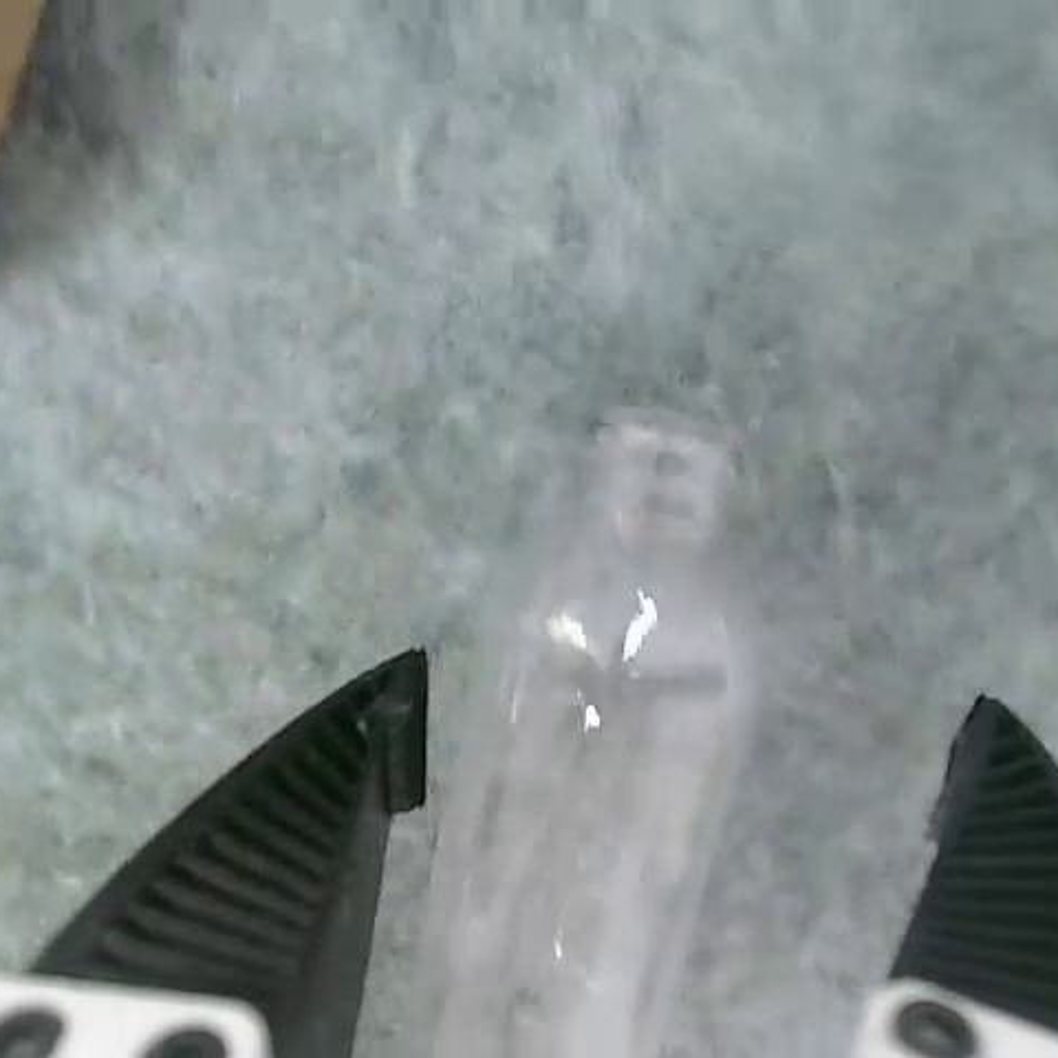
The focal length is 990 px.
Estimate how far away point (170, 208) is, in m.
0.145
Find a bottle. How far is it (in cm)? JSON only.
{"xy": [600, 750], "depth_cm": 17.6}
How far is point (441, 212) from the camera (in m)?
0.146
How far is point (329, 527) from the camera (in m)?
0.161
